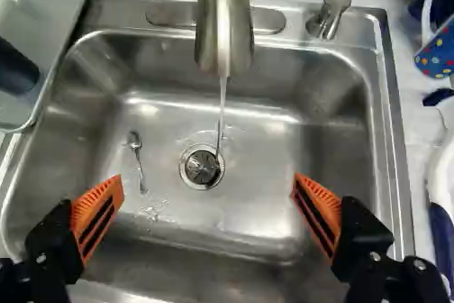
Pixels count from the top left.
[request] Determine whether the drain near column 200, row 170 is wider than 30 centimeters.
[reply] no
[request] How far is the small spoon near column 134, row 139 from where the picture was taken in cm? Use a full sentence.
[reply] In camera coordinates, the small spoon near column 134, row 139 has a depth of 55.5 centimeters.
[request] which is nearer, the metal tray near column 33, row 12 or the faucet near column 224, row 34
Use a full sentence.
[reply] Of the two, the metal tray near column 33, row 12 and the faucet near column 224, row 34, the one nearest the camera is the faucet.
